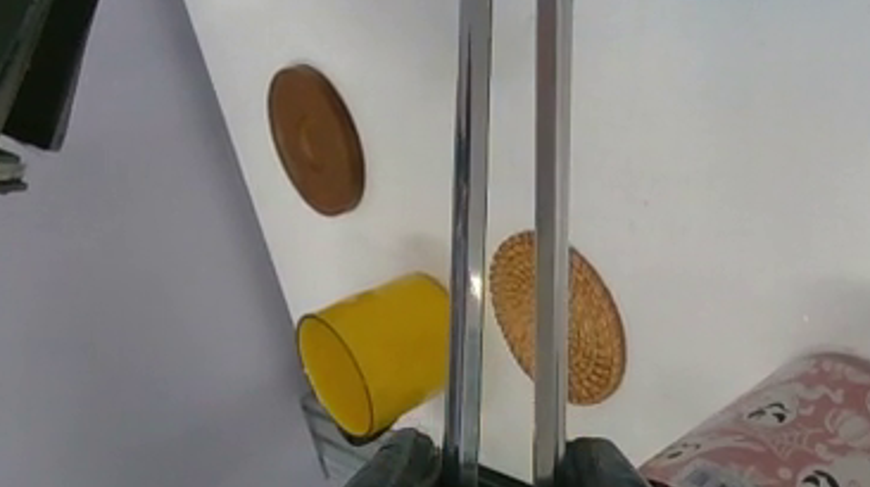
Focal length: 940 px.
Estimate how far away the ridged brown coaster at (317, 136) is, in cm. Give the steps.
Real span ≈ 10.6 cm
Edge pixels: (288, 69), (345, 213)
Span in pixels = sqrt((345 - 288)^2 + (213 - 69)^2) = 155 px
Depth = focal length * real span / span in pixels = 940 * 10.6 / 155 = 64.3 cm
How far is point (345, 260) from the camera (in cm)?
71.5
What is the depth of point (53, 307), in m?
0.742
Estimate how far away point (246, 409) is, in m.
0.863
